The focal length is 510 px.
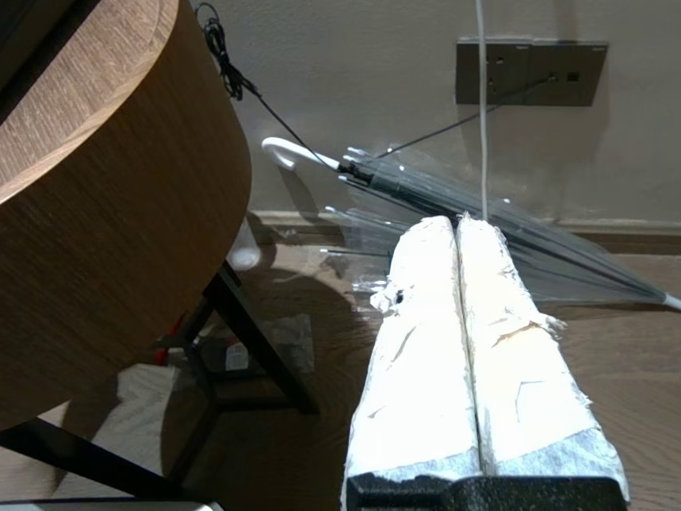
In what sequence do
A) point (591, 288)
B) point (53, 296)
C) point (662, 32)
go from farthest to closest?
point (591, 288) > point (662, 32) > point (53, 296)

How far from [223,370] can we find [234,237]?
49.1cm

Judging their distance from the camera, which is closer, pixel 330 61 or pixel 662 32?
pixel 662 32

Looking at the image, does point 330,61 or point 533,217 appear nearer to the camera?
point 330,61

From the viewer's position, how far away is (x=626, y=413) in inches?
27.56

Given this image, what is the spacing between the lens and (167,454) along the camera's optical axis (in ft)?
2.69

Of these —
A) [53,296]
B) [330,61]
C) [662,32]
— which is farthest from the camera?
[330,61]

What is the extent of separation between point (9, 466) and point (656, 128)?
106.7 cm

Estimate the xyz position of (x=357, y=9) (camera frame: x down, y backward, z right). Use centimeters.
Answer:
(-27.9, -58.7, 2.1)

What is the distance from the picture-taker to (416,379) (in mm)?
78

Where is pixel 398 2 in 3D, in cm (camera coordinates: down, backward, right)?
(-28.2, -56.9, 6.6)

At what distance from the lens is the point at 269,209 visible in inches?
37.60

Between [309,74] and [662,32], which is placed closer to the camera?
[662,32]

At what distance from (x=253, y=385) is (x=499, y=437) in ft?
2.62

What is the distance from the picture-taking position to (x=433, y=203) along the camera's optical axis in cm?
76.1

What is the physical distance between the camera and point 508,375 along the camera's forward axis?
0.250 feet

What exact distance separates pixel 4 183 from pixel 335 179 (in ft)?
1.93

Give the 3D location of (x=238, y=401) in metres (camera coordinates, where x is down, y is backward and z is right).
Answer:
(0.226, -0.816, -0.155)

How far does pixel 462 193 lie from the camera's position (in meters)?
0.77

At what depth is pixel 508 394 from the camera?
7.4 centimetres

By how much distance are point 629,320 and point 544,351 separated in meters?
0.83

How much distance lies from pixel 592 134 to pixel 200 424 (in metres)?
0.72

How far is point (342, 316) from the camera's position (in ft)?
2.89
